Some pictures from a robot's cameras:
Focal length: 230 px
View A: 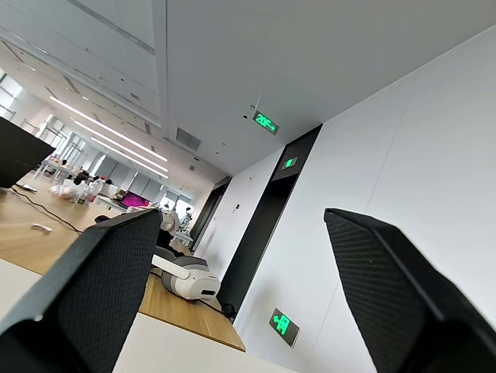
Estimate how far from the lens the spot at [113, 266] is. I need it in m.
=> Approximately 0.069 metres.
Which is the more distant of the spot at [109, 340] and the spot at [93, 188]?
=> The spot at [93, 188].
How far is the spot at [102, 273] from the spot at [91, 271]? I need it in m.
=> Approximately 0.004 metres.
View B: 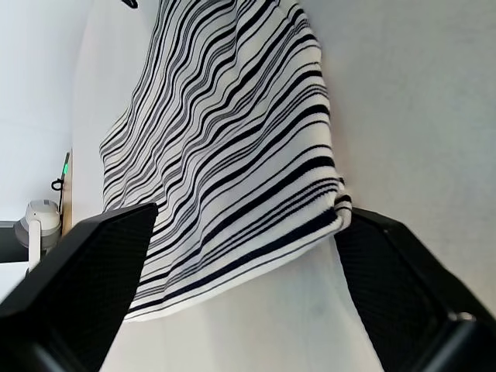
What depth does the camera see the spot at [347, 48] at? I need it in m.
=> Approximately 0.106 metres.
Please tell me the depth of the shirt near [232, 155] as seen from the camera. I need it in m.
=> Approximately 0.147 metres.
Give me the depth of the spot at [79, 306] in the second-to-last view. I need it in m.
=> Approximately 0.057 metres.
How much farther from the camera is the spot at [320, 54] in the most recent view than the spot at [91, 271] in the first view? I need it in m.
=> 0.052 metres.
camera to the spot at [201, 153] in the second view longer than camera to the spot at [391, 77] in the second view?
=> Yes.
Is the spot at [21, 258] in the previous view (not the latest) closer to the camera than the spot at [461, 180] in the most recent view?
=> No.
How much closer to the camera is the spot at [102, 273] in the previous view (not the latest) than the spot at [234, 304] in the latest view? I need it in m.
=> 0.075 metres.
